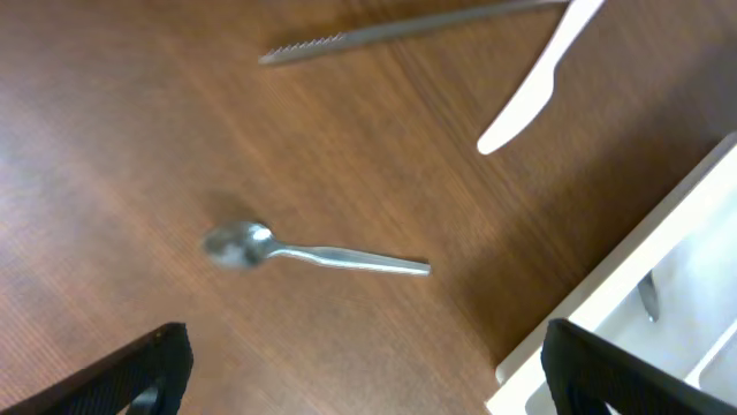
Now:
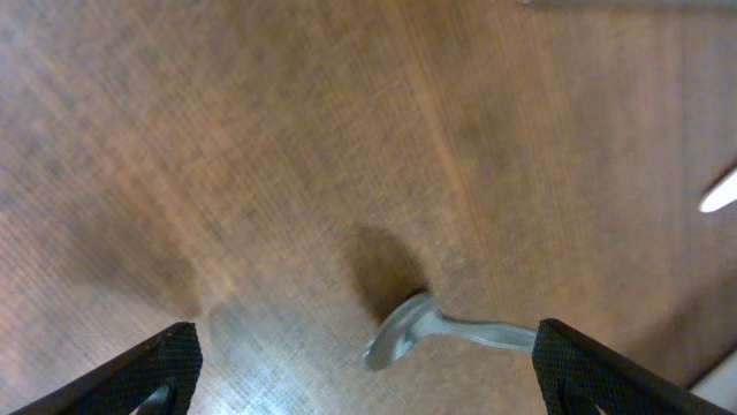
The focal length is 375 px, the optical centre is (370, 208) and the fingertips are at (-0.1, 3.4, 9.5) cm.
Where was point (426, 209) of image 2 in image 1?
[248, 177]
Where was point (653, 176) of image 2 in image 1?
[419, 136]
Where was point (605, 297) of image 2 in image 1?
[418, 224]
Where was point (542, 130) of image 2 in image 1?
[311, 124]
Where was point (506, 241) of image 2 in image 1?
[311, 191]
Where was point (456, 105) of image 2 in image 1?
[249, 121]
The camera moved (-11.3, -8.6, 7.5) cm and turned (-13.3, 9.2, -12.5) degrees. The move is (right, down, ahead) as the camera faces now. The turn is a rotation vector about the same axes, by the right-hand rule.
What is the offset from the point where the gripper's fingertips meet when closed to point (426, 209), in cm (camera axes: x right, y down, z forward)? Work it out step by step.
In image 1: (248, 177)
Lens distortion: small
With the camera's turn undone = (248, 177) rotated by (13.3, -9.2, 12.5) degrees = (189, 44)
Shift in x = 189 - 426 = -237 px
Pixels from centre = 189 - 370 = -181 px
Depth = (focal length × move right - pixels from centre × move ahead) / shift = (375 × (-11.3) - (-181) × 7.5) / (-237) = (-4237.5 - (-1357.5)) / (-237) = -2880 / (-237) = 12.2 cm
Right of the camera = (x - centre x) × depth / focal length = (426 - 370) × 12.2 / 375 = 1.8 cm
Down from the camera = (y - centre y) × depth / focal length = (209 - 208) × 12.2 / 375 = 0.0 cm
From the fingertips = (right, down, depth) - fingertips = (1.8, 0.0, 12.2) - (-0.1, 3.4, 9.5) = (1.9, -3.4, 2.7) cm
If I closed now, would that point be between the fingertips? no
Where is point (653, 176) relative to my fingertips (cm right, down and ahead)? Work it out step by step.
In image 1: (419, 136)
Lens distortion: small
With the camera's turn undone = (419, 136) rotated by (13.3, -9.2, 12.5) degrees = (385, 49)
Shift in x = 385 - 653 = -268 px
Pixels from centre = 385 - 370 = 15 px
Depth = (focal length × move right - pixels from centre × move ahead) / shift = (375 × (-11.3) - 15 × 7.5) / (-268) = (-4237.5 - 112.5) / (-268) = -4350 / (-268) = 16.2 cm
Right of the camera ≈ 12.4 cm
Down from the camera ≈ -1.4 cm
From the fingertips = (right, down, depth) - fingertips = (12.4, -1.4, 16.2) - (-0.1, 3.4, 9.5) = (12.5, -4.8, 6.7) cm
If I closed now, would that point be between the fingertips? no
